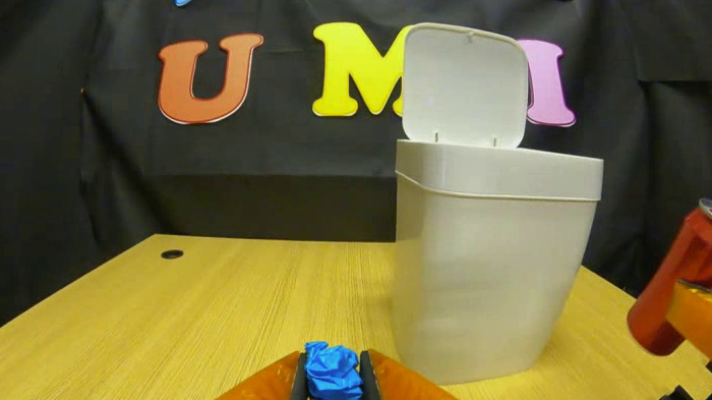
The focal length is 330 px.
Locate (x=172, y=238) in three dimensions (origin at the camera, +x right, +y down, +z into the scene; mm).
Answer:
(-432, 97, 676)

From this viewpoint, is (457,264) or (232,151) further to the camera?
(232,151)

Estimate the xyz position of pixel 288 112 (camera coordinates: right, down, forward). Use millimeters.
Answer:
(-162, -246, 761)

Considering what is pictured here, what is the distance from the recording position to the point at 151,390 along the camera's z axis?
0.711 feet

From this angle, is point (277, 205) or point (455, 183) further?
point (277, 205)

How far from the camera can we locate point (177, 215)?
0.77 m

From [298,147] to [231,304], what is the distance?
1.552ft

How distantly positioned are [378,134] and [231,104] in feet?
1.25

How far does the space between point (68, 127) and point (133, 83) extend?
0.24 metres

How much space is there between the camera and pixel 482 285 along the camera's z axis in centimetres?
24.8

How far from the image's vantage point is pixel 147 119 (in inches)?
28.36

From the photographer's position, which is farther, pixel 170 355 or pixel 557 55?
pixel 557 55

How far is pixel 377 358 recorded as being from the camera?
130mm

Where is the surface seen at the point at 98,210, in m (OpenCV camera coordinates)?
(-0.740, 0.015, 0.723)

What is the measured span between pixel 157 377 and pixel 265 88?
73.6 centimetres

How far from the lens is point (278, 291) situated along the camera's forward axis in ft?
1.54

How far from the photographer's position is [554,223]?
235mm

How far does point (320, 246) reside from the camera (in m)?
0.69

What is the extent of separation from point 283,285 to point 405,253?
0.806 ft

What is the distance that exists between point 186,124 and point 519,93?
0.75 metres

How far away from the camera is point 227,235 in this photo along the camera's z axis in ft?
2.58
